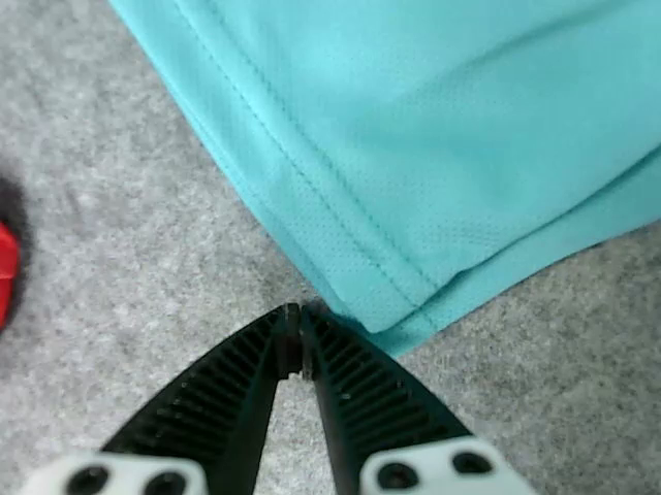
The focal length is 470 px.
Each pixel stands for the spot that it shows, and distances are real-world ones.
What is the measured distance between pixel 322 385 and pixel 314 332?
0.017 meters

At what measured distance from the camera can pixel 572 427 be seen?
12.9 centimetres

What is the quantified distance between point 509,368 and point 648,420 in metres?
0.042

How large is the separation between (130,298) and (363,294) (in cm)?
6.4

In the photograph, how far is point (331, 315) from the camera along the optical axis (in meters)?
0.124

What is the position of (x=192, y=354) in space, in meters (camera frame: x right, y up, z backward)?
(-0.035, -0.032, -0.131)

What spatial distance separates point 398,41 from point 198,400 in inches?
3.38

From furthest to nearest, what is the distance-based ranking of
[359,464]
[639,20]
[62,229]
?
[62,229] → [639,20] → [359,464]

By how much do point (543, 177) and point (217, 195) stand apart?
78mm

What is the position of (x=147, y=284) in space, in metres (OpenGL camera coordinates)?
(-0.046, -0.012, -0.127)

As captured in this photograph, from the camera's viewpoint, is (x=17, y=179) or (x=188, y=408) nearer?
(x=188, y=408)

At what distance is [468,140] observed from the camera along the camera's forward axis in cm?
10.8

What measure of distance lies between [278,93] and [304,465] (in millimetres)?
104

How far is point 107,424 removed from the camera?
0.455 feet

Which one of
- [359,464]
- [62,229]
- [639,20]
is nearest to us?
[359,464]

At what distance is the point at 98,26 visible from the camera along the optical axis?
113 mm

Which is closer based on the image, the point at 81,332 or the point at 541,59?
the point at 541,59

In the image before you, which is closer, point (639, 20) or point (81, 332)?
point (639, 20)

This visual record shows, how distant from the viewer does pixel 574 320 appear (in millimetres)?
123

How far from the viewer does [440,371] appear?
127mm

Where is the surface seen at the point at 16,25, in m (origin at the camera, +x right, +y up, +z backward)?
(-0.074, 0.053, -0.114)

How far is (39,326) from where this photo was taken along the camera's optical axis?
13.3 centimetres

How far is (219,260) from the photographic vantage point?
12.4cm
